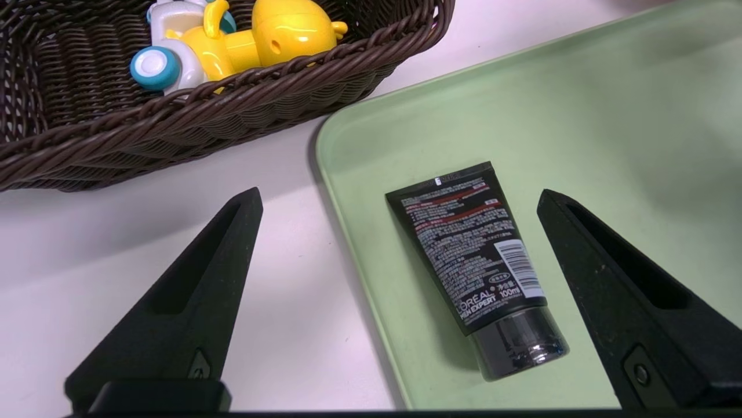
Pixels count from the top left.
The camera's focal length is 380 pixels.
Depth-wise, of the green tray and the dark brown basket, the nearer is the dark brown basket.
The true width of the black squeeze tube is 5.4 cm.
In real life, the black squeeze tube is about 12.9 cm long.
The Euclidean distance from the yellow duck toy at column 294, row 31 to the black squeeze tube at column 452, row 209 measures 14.6 cm.
